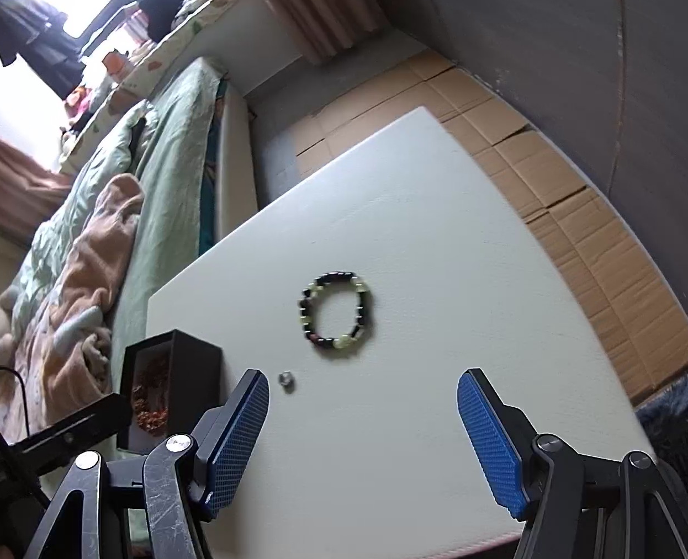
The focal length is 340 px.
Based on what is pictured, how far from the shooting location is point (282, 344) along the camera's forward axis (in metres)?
0.278

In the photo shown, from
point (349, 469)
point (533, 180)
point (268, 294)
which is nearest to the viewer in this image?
point (349, 469)

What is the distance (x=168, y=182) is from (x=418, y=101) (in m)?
0.810

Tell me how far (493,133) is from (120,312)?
943mm

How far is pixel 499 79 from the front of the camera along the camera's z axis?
763 millimetres

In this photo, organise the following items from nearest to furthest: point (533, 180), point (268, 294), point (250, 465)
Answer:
point (250, 465) → point (268, 294) → point (533, 180)

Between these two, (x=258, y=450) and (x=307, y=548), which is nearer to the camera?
(x=307, y=548)

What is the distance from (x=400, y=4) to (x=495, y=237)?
136.2 centimetres

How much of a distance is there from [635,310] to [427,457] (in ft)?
1.853

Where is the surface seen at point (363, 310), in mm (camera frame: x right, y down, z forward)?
(14, 23, 249)

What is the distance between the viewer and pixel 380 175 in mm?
299

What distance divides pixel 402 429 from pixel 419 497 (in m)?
0.046

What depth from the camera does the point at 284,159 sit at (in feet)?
4.033

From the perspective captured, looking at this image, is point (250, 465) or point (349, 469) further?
point (250, 465)

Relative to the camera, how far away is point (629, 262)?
0.494 m

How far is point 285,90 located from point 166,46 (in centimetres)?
68.0

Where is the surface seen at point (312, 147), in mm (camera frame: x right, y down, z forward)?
(-116, -478, 1168)

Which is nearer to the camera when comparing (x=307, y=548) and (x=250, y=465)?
(x=307, y=548)

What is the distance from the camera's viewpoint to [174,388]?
247 millimetres

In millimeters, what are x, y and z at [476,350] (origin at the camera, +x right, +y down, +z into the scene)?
(81, 43, 193)

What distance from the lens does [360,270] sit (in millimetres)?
267

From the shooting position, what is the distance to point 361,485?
19.2 centimetres

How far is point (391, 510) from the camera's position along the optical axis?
174 mm
